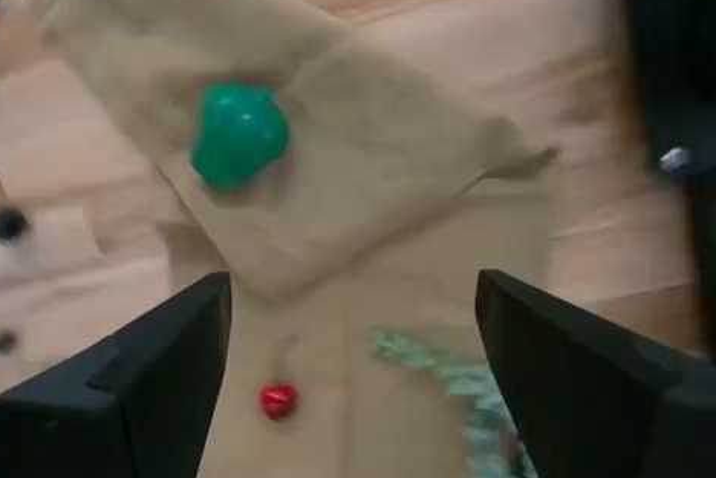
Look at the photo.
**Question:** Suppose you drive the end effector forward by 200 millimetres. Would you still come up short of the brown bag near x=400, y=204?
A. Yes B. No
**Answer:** B. No

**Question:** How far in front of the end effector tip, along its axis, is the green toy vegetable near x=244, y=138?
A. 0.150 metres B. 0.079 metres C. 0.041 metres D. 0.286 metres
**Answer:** A. 0.150 metres

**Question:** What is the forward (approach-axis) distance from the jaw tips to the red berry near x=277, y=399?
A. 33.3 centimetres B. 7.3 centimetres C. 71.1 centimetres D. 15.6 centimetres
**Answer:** D. 15.6 centimetres

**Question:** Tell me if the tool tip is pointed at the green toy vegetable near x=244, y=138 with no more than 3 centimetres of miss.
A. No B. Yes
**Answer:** A. No

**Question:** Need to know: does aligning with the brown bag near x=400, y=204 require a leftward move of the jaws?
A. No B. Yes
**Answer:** A. No

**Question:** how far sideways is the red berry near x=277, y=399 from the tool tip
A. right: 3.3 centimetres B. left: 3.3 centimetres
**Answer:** B. left: 3.3 centimetres

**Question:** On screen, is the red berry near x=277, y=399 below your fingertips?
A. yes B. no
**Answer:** A. yes

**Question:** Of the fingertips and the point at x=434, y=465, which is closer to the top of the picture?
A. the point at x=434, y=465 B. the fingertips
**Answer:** B. the fingertips

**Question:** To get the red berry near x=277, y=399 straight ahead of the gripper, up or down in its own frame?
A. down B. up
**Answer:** A. down

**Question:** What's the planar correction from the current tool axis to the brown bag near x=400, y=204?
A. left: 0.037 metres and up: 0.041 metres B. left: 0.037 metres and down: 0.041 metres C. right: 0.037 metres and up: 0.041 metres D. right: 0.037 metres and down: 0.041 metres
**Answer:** D. right: 0.037 metres and down: 0.041 metres

